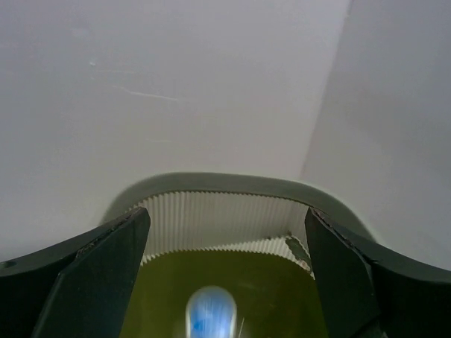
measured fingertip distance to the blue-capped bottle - 11.1 inches
